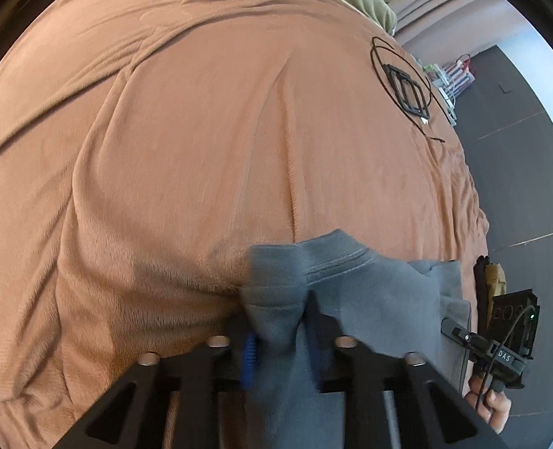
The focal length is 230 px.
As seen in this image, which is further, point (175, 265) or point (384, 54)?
point (384, 54)

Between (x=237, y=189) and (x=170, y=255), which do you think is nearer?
(x=170, y=255)

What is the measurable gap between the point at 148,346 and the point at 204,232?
6.1 cm

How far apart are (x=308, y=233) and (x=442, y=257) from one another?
22.4 cm

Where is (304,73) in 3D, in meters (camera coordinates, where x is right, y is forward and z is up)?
(0.028, 0.198, 0.152)

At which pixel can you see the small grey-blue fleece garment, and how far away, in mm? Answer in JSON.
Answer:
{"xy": [353, 296], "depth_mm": 129}

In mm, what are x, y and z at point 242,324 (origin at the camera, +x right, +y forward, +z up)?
(-14, 90, -41)

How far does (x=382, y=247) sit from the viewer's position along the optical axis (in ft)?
0.58

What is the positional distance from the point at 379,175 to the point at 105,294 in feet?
0.76

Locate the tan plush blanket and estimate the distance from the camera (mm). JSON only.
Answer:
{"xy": [202, 145], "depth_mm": 122}

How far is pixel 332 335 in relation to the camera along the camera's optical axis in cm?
8.1

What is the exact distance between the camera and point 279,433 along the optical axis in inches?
3.24

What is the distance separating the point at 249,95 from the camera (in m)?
0.15

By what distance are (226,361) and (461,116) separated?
5.785ft

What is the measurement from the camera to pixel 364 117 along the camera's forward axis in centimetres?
23.3

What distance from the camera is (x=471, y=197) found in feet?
1.43

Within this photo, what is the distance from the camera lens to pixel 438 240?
0.25m

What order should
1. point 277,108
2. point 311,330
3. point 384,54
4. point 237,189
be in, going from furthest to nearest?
point 384,54, point 277,108, point 237,189, point 311,330

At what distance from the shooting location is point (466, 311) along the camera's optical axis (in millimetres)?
189
